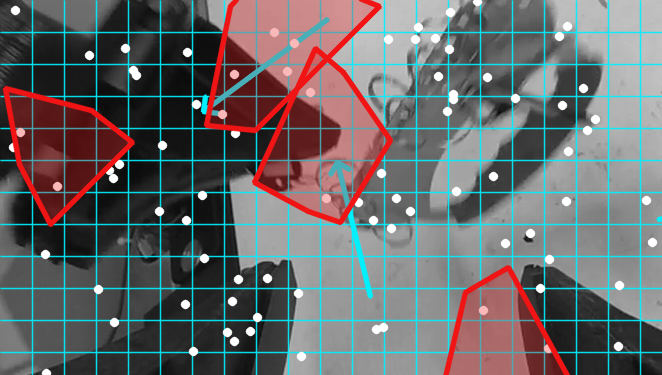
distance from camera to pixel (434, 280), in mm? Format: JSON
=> {"value_mm": 356}
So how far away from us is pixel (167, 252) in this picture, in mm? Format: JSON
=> {"value_mm": 590}
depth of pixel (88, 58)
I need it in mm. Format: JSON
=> {"value_mm": 212}
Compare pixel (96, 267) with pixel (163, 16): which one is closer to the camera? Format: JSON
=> {"value": "pixel (163, 16)"}
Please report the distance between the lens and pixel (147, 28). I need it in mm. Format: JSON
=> {"value_mm": 228}
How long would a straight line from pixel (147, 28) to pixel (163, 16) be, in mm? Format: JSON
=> {"value_mm": 8}
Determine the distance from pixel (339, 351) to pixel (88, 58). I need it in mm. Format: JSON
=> {"value_mm": 254}
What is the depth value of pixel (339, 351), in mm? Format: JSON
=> {"value_mm": 393}
